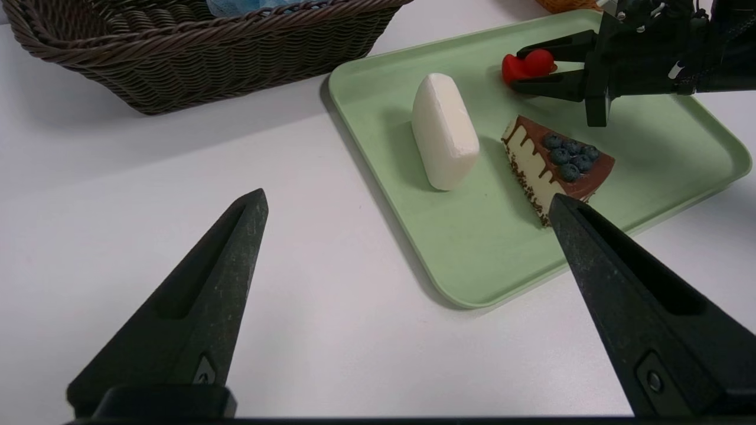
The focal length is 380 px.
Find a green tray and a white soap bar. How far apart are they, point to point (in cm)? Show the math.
Green tray: pixel (489, 252), depth ≈ 31.3 cm
White soap bar: pixel (442, 124), depth ≈ 29.7 cm
Difference in the image plane ≈ 11.0 cm
Depth difference = 31.3 − 29.7 = 1.6 cm
Straight-line distance = √(difference in the image plane² + depth difference²) = √(11.0² + 1.6²) = 11.1 cm
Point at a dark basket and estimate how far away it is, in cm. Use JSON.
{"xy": [177, 58], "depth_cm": 27.4}
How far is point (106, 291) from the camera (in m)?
0.265
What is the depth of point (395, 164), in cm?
34.4
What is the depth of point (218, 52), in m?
0.289
